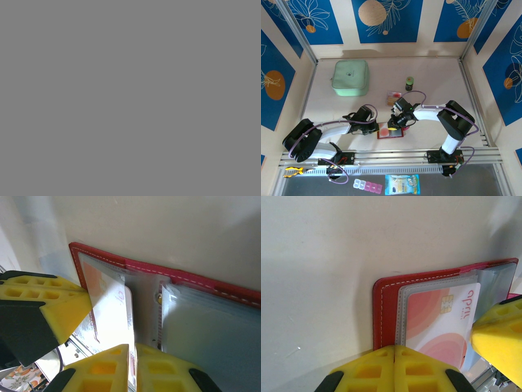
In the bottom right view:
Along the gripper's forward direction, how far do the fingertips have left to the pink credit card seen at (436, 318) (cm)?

1.1 cm

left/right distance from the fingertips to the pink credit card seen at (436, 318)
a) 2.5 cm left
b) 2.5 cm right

b)

